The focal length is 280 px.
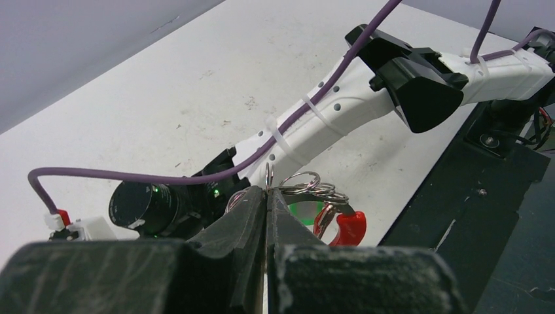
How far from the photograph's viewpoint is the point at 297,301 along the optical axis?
29 mm

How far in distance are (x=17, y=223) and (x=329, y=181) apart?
0.531 metres

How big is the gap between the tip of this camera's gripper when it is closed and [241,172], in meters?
0.175

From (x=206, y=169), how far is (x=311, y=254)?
328 mm

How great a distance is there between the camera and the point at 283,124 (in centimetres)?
30.2

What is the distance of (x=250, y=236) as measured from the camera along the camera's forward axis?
0.282ft

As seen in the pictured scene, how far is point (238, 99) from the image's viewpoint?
1.942 ft

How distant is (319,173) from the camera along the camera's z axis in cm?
48.5

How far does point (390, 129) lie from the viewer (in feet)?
1.717

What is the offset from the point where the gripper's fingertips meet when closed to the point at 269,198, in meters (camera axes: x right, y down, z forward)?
(0.002, 0.001, -0.018)

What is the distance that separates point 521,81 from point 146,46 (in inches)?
30.08

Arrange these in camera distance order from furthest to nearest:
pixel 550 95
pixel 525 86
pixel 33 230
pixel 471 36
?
1. pixel 471 36
2. pixel 33 230
3. pixel 550 95
4. pixel 525 86

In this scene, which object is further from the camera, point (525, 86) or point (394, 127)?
point (394, 127)

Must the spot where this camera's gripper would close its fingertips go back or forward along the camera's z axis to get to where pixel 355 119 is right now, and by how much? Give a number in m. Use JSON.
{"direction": "forward", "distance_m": 0.135}

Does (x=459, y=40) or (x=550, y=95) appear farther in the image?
(x=459, y=40)

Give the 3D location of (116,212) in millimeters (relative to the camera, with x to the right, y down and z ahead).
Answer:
(-161, 53, 284)

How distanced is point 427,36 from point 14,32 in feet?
2.848

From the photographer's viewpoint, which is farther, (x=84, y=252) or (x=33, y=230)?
(x=33, y=230)

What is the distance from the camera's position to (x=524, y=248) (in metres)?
0.396

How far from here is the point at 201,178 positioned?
12.98 inches

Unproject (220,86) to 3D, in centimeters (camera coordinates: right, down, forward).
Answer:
(-12.2, -16.3, 61.9)

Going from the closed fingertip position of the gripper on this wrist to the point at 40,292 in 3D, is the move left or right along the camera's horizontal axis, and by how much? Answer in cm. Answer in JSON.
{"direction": "left", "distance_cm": 2.0}

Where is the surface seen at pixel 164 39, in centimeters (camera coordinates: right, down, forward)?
(-28.6, -31.1, 72.3)

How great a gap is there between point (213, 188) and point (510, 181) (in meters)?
0.466

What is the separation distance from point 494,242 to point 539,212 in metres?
0.093

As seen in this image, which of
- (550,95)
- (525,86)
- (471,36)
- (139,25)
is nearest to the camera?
(525,86)

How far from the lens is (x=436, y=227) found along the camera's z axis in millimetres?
421
